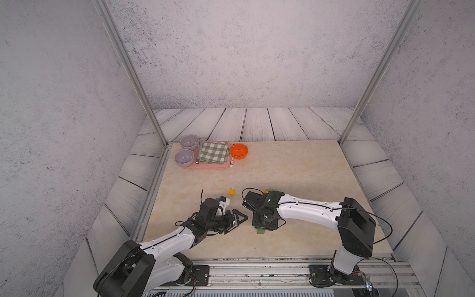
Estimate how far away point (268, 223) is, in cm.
69.9
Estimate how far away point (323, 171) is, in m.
1.089
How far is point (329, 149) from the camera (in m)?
1.214
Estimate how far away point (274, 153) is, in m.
1.184
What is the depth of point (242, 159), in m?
1.118
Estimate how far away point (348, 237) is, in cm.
44.6
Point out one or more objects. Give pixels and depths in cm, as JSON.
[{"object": "pink tray", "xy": [197, 164], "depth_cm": 111.6}, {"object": "green checkered cloth", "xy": [217, 152], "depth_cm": 116.6}, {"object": "orange bowl", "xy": [238, 151], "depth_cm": 113.2}]
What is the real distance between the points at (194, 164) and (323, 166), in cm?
77.1
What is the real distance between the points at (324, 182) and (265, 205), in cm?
58.3
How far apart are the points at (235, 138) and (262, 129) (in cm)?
19.0
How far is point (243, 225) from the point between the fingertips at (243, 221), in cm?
7.7
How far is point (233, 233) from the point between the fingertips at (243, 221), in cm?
9.1
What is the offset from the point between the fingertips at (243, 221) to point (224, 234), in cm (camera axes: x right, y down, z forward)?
-7.9, 5.1, -1.9
